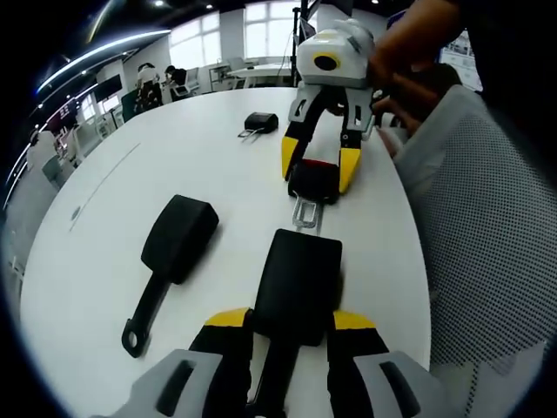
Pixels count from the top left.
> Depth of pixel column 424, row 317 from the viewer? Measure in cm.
Somewhere near 10.9 centimetres.
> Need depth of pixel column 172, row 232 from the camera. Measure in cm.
Close to 12.9 centimetres.
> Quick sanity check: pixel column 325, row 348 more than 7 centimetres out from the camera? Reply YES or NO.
YES
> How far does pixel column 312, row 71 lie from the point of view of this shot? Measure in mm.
Around 155 millimetres.
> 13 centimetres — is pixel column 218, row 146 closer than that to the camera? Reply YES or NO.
NO
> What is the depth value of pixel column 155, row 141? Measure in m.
It's roughly 0.309 metres from the lens.
